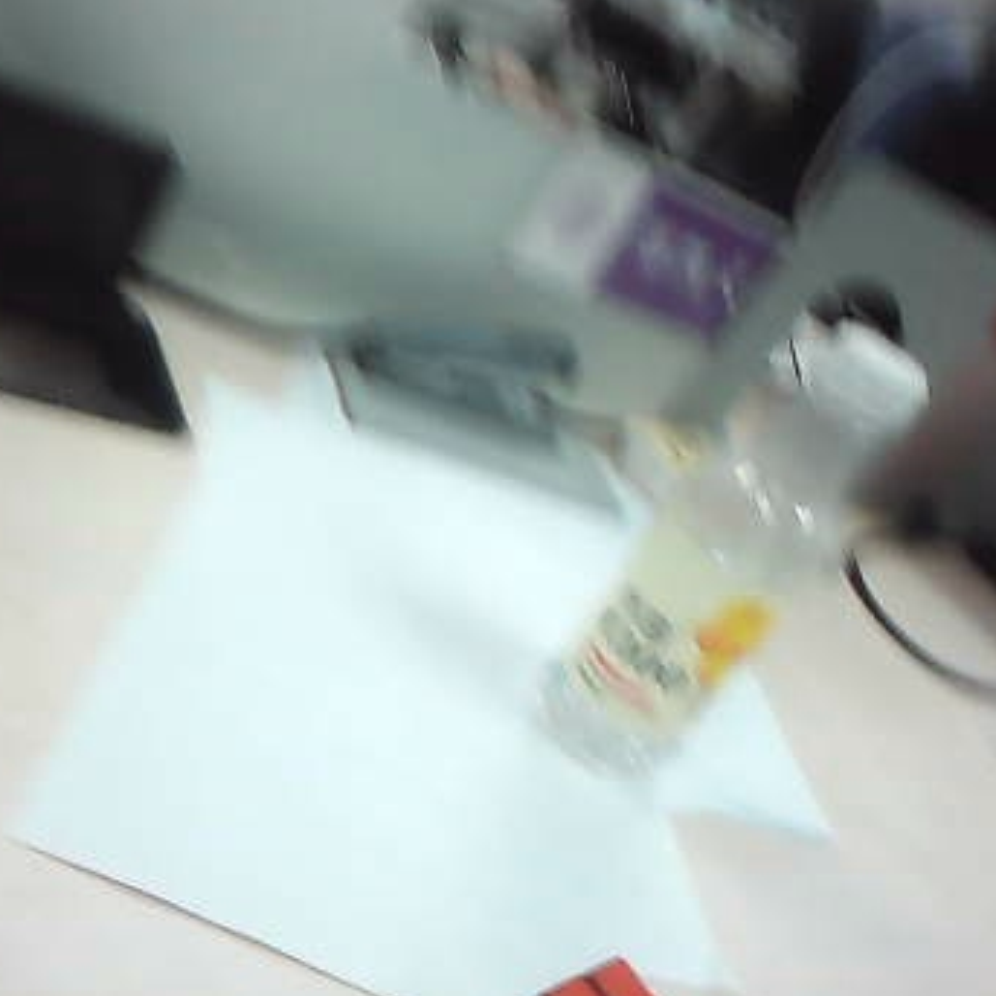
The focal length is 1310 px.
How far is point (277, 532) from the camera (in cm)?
55.6
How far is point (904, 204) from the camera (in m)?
0.796
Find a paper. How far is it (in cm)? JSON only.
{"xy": [303, 756], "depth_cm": 45.4}
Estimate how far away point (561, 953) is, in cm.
44.5
